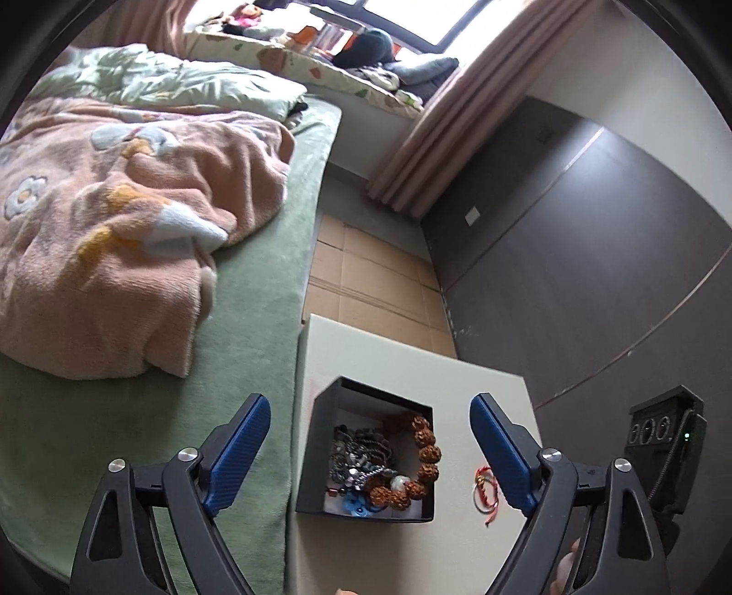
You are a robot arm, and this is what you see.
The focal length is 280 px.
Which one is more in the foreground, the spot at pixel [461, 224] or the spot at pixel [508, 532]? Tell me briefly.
the spot at pixel [508, 532]

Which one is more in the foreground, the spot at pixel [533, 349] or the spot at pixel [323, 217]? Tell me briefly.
the spot at pixel [533, 349]

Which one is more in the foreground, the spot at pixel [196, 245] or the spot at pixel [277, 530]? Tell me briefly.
the spot at pixel [277, 530]

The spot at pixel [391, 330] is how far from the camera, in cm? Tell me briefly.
Around 107.3 cm.

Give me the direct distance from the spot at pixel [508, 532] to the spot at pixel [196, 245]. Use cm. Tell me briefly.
Somewhere around 52.3 cm.

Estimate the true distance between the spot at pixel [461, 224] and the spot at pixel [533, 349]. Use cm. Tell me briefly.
roughly 85.8 cm

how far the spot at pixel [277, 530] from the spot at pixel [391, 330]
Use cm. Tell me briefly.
~92.2 cm

